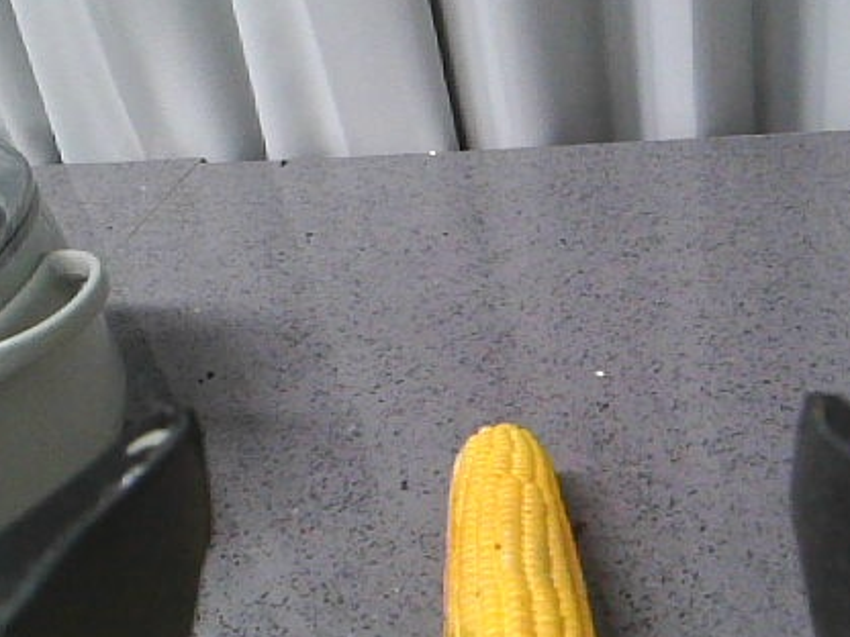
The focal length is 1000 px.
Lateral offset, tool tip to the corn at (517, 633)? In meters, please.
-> Right: 0.008 m.
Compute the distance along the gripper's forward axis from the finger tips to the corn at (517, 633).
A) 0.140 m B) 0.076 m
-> A
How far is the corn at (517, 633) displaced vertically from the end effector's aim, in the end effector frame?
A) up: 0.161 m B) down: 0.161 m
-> B
